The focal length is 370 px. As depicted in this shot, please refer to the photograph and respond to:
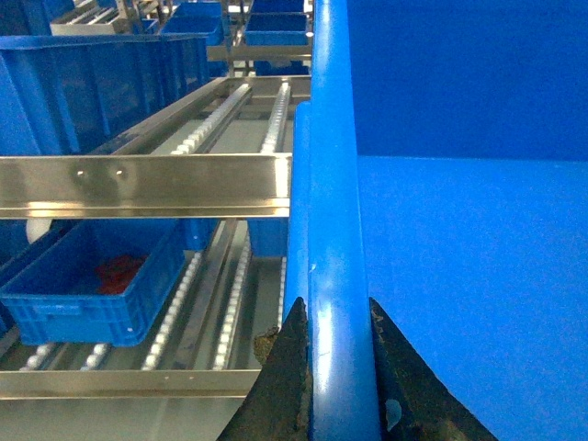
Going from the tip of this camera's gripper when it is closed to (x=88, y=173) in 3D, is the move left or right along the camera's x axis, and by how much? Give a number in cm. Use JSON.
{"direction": "left", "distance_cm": 29.3}

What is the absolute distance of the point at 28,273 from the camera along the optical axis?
37.43 inches

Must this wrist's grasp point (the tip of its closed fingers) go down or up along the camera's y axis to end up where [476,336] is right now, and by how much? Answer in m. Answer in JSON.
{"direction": "down", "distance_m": 0.049}

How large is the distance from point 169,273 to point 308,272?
1.09 m

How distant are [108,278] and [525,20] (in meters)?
1.18

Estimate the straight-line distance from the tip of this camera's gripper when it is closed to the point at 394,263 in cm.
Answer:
17.6

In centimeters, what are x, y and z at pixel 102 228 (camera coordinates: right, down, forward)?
(-62.4, 0.0, 115.7)

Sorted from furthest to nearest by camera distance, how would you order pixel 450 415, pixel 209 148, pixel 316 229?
pixel 209 148 → pixel 316 229 → pixel 450 415

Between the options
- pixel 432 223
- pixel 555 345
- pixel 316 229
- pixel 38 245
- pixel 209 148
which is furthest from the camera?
pixel 38 245

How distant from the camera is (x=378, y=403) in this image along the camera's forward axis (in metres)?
0.08

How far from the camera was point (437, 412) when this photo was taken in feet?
0.21

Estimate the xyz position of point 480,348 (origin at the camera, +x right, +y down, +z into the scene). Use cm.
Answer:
(11.5, 7.8, 23.7)

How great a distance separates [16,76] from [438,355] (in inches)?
23.44

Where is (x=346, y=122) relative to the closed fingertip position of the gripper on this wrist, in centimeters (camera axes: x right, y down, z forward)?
(0.6, -5.8, 2.3)

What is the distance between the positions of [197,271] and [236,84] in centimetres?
63.4

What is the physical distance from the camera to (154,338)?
102.5cm

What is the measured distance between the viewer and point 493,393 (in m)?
0.22

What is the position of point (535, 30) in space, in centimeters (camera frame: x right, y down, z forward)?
(14.0, -11.9, 22.2)

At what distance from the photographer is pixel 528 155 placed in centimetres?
31.6

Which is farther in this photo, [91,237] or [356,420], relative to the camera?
[91,237]

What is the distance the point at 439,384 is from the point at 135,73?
85.9 centimetres

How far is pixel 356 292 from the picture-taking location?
0.290 ft

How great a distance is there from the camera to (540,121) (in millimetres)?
285

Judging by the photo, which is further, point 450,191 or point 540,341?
point 450,191

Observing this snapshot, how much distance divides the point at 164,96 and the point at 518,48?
2.812 feet

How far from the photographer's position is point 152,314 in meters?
1.00

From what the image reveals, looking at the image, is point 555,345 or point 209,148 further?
point 209,148
